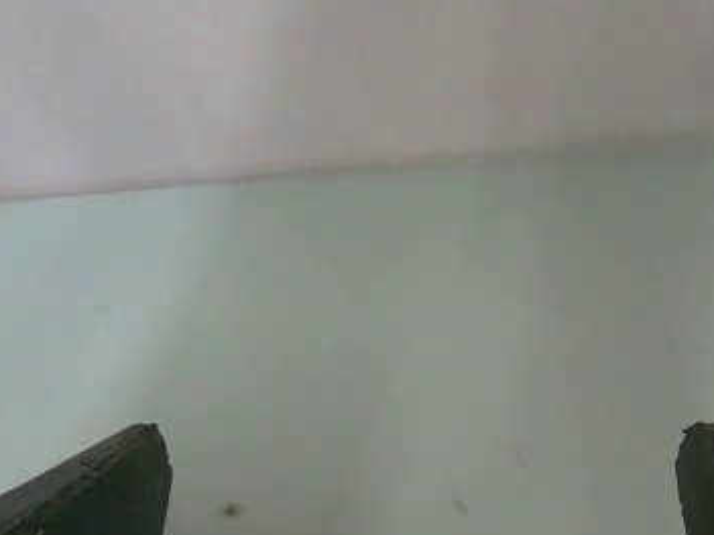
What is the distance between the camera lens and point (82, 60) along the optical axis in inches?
29.89

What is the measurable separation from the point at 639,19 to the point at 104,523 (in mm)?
563

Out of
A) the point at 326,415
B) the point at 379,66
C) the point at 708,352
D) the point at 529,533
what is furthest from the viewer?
the point at 379,66

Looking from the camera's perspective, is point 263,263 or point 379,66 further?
point 263,263

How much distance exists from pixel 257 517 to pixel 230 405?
0.332ft

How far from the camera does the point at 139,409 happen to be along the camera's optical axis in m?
0.678

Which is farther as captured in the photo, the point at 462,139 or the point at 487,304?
the point at 462,139

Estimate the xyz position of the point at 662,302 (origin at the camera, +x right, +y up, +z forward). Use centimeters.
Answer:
(20.5, -2.3, 57.4)

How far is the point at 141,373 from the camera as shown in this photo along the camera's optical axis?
0.704 metres

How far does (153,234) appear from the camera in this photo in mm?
818

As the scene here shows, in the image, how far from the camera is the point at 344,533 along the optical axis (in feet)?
1.781

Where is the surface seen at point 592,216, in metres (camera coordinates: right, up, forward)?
(0.176, 0.037, 0.646)

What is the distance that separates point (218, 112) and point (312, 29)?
0.432 ft

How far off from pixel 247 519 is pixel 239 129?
35.0 cm

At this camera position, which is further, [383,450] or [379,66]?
[379,66]

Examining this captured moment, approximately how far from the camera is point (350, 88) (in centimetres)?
70.9

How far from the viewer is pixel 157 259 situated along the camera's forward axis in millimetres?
793

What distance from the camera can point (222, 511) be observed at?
587mm

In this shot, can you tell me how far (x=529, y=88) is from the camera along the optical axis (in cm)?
66.3

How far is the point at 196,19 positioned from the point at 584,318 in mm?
371

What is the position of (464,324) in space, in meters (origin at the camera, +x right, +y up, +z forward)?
(0.078, -0.041, 0.621)

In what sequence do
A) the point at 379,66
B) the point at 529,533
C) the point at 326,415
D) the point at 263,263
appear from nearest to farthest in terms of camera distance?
the point at 529,533 < the point at 326,415 < the point at 379,66 < the point at 263,263

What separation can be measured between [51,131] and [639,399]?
23.12 inches
